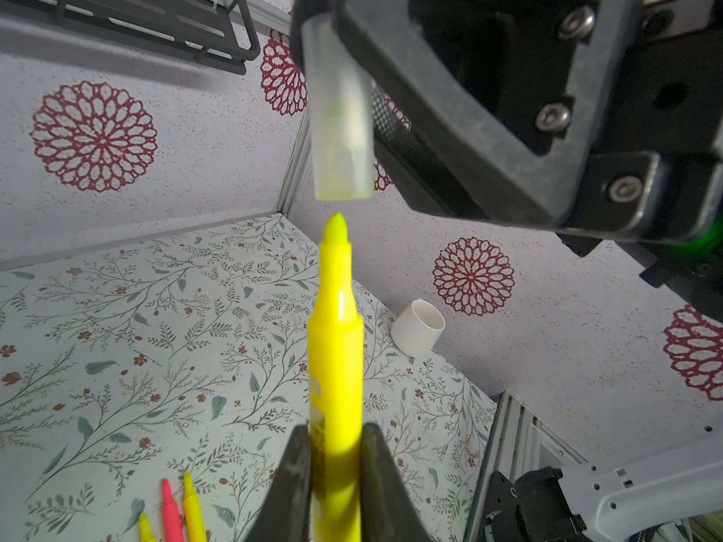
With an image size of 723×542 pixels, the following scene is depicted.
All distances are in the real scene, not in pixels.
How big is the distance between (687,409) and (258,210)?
98.5cm

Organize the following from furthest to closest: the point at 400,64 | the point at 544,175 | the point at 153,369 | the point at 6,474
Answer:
the point at 153,369
the point at 6,474
the point at 544,175
the point at 400,64

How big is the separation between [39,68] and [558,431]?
1.067 metres

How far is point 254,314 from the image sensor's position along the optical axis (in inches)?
21.99

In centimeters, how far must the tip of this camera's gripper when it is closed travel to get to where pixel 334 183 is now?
7.3

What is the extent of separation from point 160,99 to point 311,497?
0.623 m

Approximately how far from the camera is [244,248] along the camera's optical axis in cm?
68.2

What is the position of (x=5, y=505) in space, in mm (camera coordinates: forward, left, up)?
(260, 334, -208)

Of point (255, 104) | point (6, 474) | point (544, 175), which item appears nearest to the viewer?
point (544, 175)

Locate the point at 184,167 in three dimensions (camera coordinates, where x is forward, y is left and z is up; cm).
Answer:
(59.7, 36.6, 19.9)

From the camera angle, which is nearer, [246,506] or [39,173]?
[246,506]

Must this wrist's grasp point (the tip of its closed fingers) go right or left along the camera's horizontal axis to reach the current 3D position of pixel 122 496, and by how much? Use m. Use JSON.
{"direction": "left", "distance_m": 0.245}

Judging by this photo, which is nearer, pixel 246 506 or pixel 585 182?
pixel 585 182

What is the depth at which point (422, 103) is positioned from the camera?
70mm

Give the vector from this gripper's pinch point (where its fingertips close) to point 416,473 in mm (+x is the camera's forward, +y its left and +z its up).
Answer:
(386, -91, -244)

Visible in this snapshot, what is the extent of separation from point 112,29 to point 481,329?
0.786 m

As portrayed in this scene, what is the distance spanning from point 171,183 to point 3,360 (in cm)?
37.9

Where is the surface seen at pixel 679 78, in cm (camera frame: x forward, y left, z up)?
(8.1, -7.8, 4.5)

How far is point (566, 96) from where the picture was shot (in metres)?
0.083

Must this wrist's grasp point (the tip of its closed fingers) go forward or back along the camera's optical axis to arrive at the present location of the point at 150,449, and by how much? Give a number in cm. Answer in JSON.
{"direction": "forward", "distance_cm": 24.9}

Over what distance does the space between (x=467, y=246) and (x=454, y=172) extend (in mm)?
638

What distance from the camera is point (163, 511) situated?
306 millimetres

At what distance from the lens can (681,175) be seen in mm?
84

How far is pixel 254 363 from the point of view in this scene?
1.598ft

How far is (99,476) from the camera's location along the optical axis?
1.003 feet

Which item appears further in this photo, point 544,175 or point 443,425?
point 443,425

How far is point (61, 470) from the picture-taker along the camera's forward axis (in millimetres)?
294
